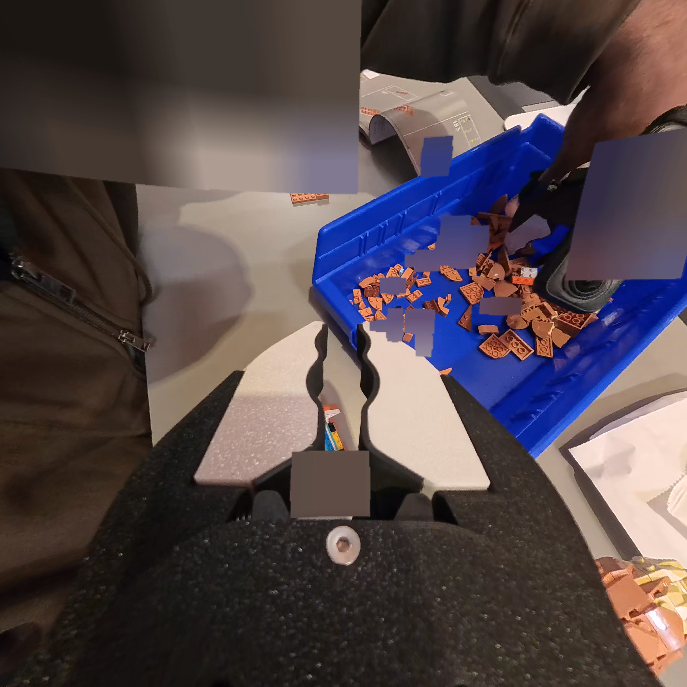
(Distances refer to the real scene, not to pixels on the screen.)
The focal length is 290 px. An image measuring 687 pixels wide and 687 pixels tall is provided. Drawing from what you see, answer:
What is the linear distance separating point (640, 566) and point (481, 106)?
60.5cm

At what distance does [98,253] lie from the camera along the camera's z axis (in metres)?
0.241

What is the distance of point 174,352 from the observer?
11.52 inches

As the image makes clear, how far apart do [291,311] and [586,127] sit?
0.277 m

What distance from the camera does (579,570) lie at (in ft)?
0.167

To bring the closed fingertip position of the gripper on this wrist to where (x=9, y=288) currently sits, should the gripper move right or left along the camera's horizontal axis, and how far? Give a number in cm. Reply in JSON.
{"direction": "left", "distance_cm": 20.5}

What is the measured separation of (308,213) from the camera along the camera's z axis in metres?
0.372

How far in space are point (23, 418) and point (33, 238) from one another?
0.395ft

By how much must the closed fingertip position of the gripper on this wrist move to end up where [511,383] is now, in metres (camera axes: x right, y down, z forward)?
(0.168, 0.048, 0.143)

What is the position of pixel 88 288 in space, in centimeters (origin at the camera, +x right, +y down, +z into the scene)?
(-20.4, -4.4, 23.0)

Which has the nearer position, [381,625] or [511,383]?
[381,625]

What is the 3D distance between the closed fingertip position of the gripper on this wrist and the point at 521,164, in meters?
0.333

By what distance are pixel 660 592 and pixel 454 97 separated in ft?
1.756

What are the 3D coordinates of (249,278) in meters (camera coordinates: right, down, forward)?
(-0.108, -0.074, 0.330)

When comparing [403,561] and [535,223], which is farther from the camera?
[535,223]

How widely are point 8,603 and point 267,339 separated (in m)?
0.230

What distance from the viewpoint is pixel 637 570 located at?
0.534ft

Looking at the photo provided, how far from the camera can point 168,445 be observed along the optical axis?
0.070 metres

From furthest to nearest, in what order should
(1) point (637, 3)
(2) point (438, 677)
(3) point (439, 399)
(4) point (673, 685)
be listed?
(4) point (673, 685)
(1) point (637, 3)
(3) point (439, 399)
(2) point (438, 677)

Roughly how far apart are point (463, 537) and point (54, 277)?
288 mm

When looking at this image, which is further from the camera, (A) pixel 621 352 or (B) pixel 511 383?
(B) pixel 511 383

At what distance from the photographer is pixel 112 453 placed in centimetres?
22.5

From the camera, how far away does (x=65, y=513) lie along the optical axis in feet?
0.599

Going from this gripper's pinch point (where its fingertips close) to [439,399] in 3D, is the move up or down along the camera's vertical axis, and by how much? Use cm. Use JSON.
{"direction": "down", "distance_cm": 2.5}

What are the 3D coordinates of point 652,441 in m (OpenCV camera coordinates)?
(0.258, 0.081, 0.240)

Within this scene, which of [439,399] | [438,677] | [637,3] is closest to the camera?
[438,677]

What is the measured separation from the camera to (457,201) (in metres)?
0.319
